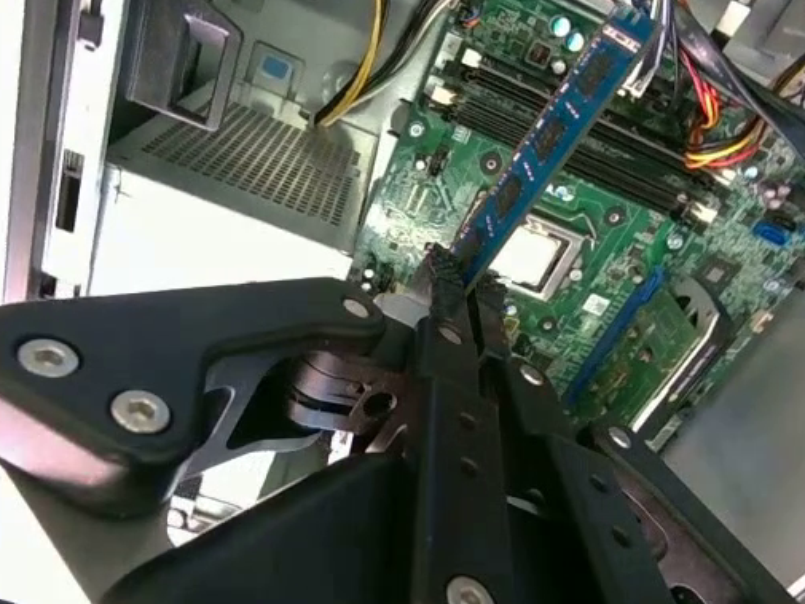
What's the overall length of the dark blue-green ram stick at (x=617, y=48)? 6.7 cm
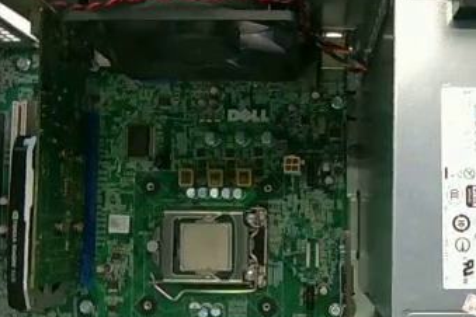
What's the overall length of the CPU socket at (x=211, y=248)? 6.7 cm
